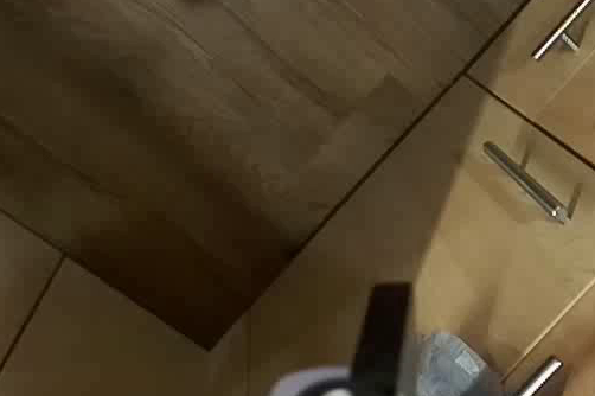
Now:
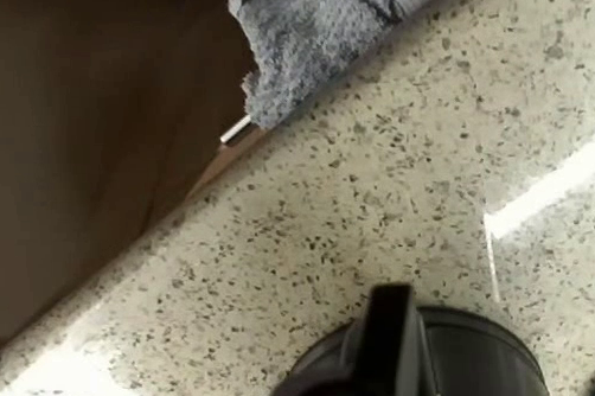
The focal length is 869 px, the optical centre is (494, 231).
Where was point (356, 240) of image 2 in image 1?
out of view
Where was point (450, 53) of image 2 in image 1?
out of view
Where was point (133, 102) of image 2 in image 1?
out of view
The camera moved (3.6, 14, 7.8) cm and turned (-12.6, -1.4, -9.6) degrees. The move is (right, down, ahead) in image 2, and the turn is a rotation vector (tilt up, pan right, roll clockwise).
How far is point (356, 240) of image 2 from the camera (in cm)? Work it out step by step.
In image 1: out of view, so can't triangulate
Depth ≈ 42.9 cm
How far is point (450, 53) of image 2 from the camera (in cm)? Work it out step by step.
In image 1: out of view, so can't triangulate
Depth ≈ 38.7 cm
